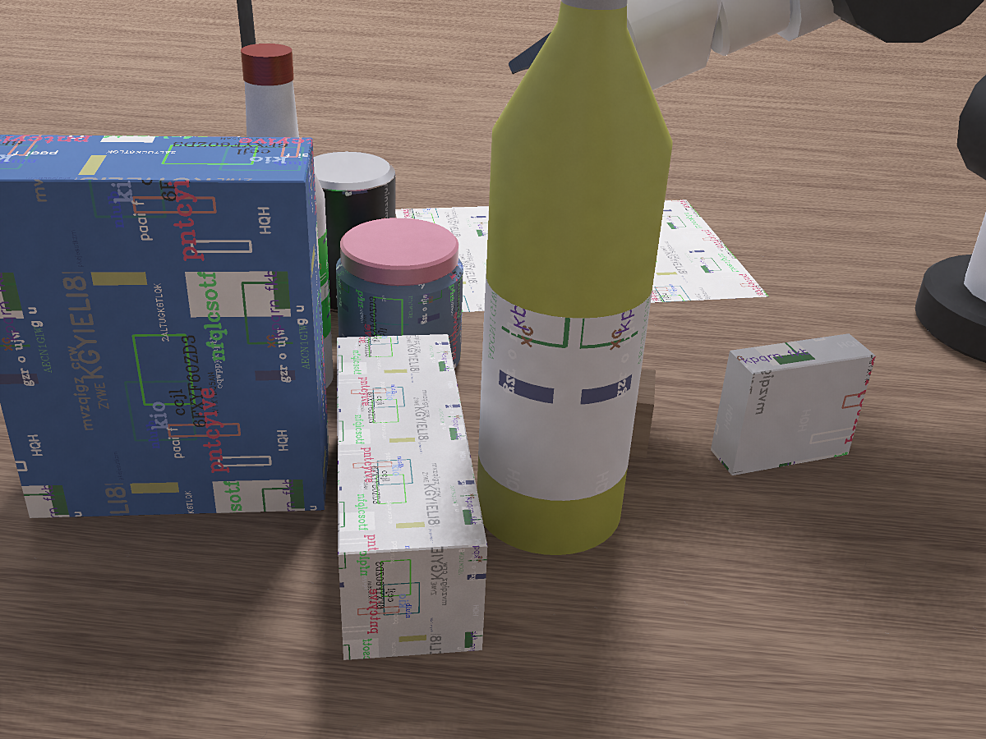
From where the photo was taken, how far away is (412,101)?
4.200 feet

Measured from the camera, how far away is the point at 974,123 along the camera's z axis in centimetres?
77.6

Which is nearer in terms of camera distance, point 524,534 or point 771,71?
point 524,534

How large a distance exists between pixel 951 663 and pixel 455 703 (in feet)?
0.843

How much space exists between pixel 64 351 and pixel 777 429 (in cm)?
42.1

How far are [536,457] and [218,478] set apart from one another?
18.6 centimetres

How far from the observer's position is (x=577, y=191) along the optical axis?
1.537 ft

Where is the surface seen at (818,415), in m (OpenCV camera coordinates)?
(0.207, 0.029, 0.650)

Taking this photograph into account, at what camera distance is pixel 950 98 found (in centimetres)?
138.7

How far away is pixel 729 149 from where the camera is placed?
118.0 centimetres

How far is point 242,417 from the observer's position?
0.569m

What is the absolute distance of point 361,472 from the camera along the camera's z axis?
527mm

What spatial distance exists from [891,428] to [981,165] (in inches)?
9.18

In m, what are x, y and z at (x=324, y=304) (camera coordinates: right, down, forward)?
(-0.114, -0.044, 0.689)

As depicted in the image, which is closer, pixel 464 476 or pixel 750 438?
pixel 464 476

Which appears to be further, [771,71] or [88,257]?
[771,71]

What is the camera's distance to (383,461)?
21.10 inches
